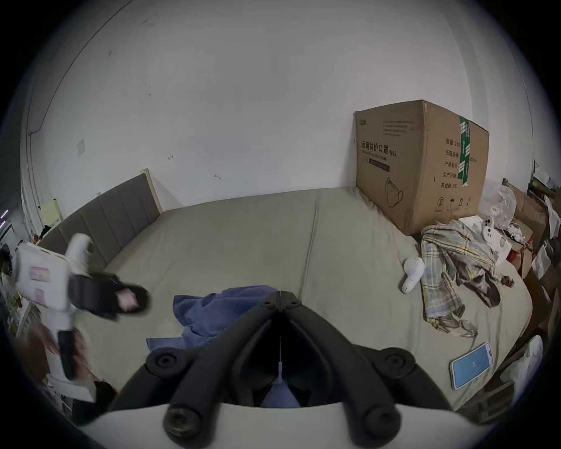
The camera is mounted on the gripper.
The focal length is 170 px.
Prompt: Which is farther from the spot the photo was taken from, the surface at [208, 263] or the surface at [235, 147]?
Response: The surface at [235, 147].

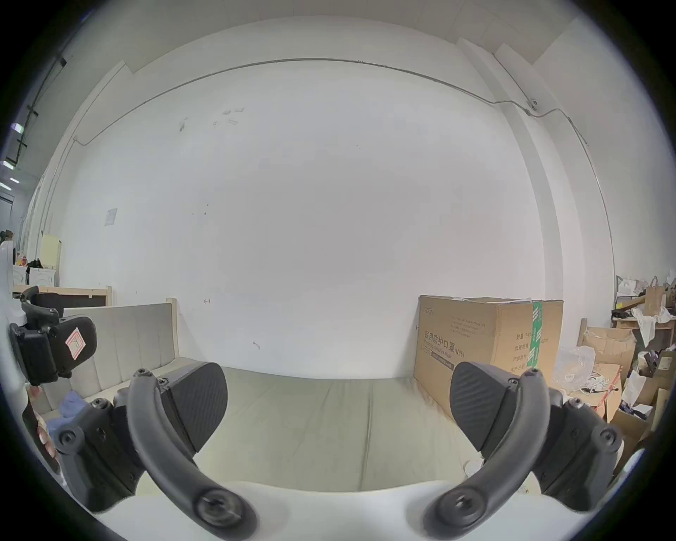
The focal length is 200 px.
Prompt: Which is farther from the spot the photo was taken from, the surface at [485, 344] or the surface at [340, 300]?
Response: The surface at [340, 300].

